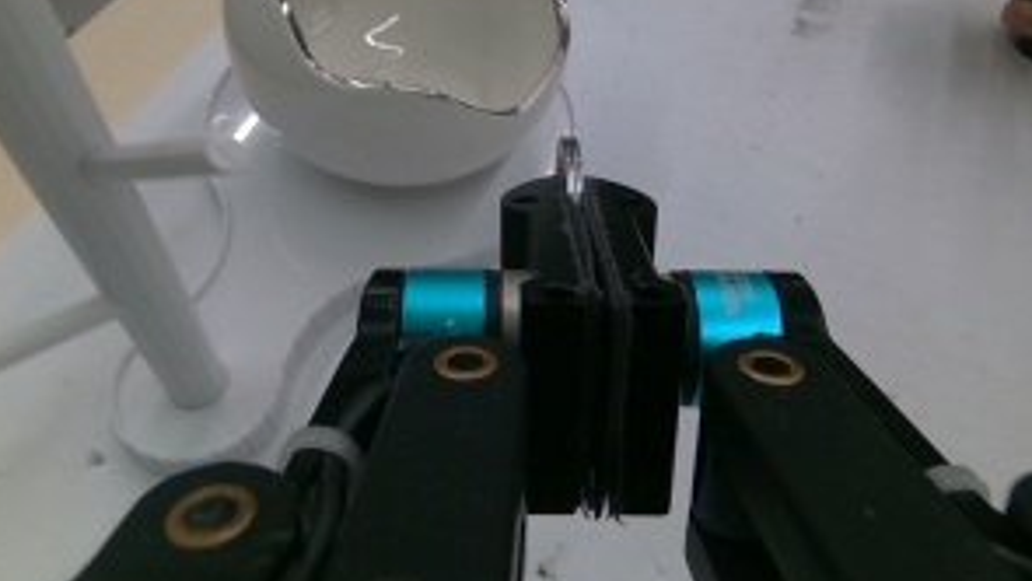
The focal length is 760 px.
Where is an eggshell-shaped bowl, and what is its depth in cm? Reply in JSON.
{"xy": [397, 12], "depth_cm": 33.4}
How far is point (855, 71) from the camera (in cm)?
41.5
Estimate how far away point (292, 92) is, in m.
0.260
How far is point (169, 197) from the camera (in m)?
0.313
